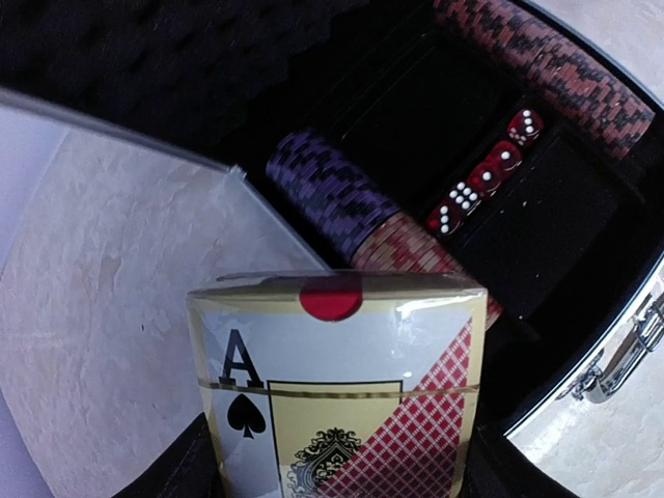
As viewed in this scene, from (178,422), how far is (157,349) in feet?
0.195

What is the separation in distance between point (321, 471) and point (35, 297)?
42.0cm

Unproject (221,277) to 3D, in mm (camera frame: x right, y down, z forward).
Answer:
(-76, 19, 241)

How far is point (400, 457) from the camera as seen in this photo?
71mm

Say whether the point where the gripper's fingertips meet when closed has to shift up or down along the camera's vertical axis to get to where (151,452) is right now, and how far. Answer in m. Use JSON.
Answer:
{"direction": "down", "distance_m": 0.119}

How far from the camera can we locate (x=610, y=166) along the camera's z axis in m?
0.158

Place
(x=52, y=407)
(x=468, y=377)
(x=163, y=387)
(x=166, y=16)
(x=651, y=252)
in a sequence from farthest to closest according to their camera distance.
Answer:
(x=52, y=407) → (x=163, y=387) → (x=651, y=252) → (x=166, y=16) → (x=468, y=377)

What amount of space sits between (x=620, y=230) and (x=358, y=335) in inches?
6.87

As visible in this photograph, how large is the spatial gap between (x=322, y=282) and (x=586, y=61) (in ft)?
0.595

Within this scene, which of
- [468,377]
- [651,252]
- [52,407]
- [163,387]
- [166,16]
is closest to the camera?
[468,377]

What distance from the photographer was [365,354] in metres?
0.072

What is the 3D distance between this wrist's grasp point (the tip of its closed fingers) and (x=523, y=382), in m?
0.110

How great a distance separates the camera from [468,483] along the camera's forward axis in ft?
0.210

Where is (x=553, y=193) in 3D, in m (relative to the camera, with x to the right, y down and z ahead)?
(0.122, -0.031, 0.177)

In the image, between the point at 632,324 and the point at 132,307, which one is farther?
the point at 132,307

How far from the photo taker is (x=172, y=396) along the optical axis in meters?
0.245

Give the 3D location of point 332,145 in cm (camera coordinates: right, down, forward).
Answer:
(0.0, -5.6, 19.1)

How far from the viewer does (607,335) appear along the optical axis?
13.8 centimetres

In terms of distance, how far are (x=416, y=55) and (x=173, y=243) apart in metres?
0.213

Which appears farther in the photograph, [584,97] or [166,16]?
[584,97]

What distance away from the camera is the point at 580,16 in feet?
0.598

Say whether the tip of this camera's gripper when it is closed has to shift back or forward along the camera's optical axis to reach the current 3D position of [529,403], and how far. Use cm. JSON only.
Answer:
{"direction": "forward", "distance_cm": 5.3}

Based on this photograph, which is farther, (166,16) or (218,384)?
(166,16)

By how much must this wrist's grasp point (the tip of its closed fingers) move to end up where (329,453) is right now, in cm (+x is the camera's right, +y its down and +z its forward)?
(-0.2, -0.6, -2.2)

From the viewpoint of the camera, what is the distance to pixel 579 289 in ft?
0.526

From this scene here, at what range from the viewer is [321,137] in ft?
0.630

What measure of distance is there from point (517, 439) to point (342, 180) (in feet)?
0.575
